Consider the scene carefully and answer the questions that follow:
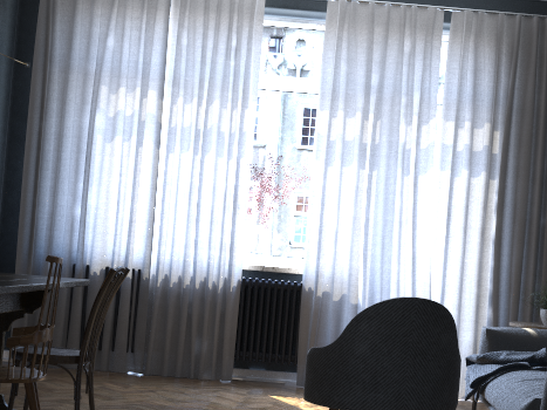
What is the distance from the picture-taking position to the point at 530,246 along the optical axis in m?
7.27

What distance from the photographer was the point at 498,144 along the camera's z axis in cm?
730

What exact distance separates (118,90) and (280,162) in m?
1.28

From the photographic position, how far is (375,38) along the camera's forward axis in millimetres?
7448

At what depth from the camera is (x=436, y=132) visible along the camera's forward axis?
7.76 meters

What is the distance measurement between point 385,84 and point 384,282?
1.41 meters

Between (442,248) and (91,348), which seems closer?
(91,348)

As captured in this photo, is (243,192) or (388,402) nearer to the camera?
(388,402)

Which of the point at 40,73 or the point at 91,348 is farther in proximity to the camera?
the point at 40,73

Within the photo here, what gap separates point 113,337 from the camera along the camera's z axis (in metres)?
7.49

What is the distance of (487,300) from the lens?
7246 mm

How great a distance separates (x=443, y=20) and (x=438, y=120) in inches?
30.2

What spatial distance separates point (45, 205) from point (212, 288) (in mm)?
1337

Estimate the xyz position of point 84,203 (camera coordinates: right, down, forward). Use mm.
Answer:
(-1326, -9, 7521)

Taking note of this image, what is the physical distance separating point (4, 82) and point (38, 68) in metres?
0.27

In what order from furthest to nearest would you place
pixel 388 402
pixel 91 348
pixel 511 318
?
pixel 511 318 → pixel 91 348 → pixel 388 402

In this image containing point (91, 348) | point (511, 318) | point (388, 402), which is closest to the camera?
point (388, 402)

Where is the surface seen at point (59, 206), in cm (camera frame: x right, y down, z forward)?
(-152, 2, 758)

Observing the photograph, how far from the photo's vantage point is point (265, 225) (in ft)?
25.7

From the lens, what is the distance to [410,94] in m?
7.35

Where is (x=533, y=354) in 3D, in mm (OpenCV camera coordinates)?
(1409, 810, 5511)

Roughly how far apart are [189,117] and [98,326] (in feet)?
9.24

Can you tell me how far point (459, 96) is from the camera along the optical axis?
7.33m
